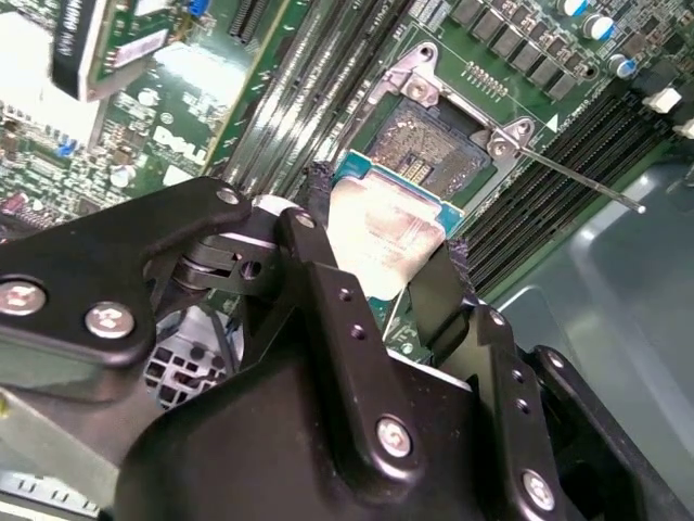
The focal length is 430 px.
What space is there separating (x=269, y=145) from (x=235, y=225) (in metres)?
0.11

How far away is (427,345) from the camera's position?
0.438ft

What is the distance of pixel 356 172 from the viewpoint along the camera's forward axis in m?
0.14

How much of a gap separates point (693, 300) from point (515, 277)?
3.46 inches

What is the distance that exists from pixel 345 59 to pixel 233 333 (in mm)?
166

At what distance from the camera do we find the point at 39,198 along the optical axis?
22.8cm

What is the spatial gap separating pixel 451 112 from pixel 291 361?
15.2 cm

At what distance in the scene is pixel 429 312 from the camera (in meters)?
0.14

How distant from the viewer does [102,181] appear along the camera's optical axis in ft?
0.72

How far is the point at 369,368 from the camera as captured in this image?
71mm

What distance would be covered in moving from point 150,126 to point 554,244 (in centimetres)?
21.2

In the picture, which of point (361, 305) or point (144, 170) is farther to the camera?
point (144, 170)

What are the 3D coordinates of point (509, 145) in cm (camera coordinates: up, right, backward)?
(5.0, 7.3, -19.2)

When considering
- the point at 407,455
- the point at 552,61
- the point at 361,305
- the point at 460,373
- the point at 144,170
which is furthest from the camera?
the point at 144,170

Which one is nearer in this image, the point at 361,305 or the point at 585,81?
the point at 361,305

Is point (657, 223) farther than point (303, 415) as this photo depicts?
Yes

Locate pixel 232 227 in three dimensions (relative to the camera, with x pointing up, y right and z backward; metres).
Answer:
(0.007, -0.026, -0.101)

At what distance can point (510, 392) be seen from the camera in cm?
8.6

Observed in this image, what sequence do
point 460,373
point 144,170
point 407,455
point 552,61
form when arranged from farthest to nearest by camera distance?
point 144,170 → point 552,61 → point 460,373 → point 407,455

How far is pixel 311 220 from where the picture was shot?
0.372 feet

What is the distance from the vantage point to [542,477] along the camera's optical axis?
2.74 inches

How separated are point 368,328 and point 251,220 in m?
0.05

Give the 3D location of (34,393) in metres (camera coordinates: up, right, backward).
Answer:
(-0.018, -0.042, -0.057)
